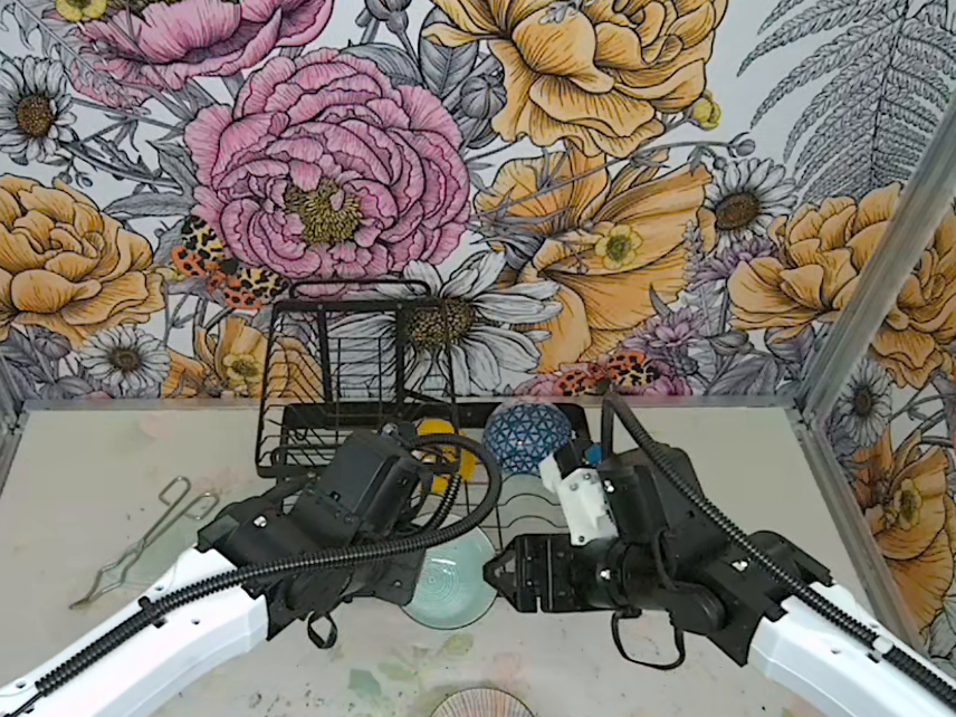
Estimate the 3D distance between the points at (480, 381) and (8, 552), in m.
0.689
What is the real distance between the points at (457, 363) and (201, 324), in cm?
36.7
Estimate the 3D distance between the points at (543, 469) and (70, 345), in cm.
75.4
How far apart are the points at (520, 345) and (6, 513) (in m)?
0.738
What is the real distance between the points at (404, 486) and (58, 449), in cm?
77.3
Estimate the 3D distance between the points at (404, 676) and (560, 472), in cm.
34.2
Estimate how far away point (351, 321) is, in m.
1.165
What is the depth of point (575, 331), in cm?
119.0
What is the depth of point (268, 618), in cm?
53.3
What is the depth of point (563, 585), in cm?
70.4
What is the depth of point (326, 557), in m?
0.555
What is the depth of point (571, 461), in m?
0.726
